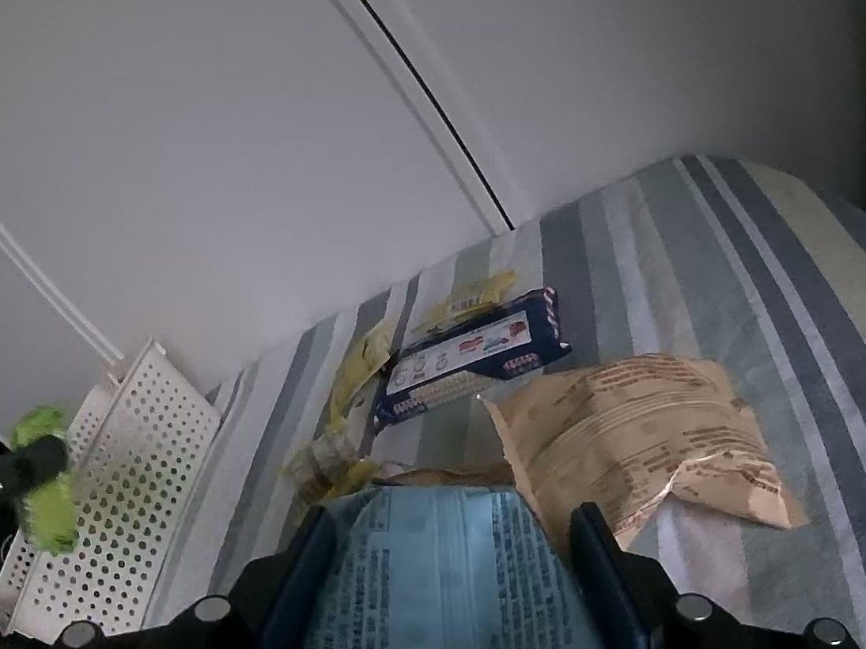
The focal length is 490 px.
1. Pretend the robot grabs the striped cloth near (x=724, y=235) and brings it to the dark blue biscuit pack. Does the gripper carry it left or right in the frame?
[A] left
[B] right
A
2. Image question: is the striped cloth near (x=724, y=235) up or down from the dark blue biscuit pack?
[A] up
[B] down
A
